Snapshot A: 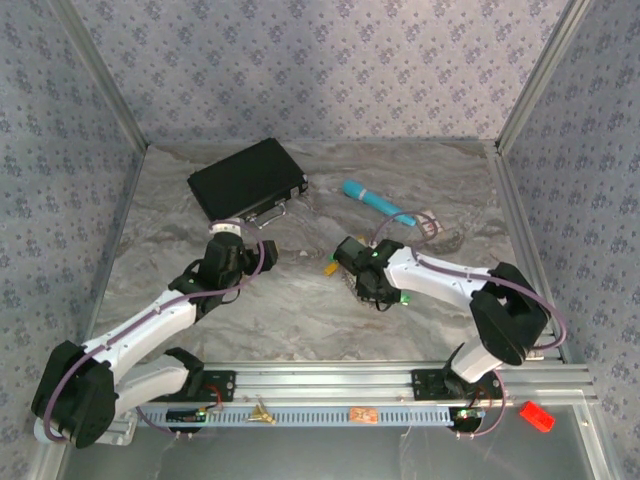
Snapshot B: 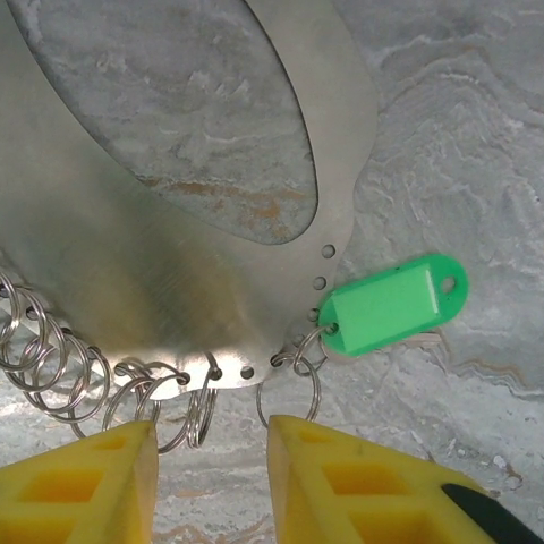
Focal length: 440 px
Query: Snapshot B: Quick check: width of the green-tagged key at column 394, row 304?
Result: Around 2.2 cm, I'd say.
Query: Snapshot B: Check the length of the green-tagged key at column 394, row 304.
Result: Around 4.9 cm, longest side.
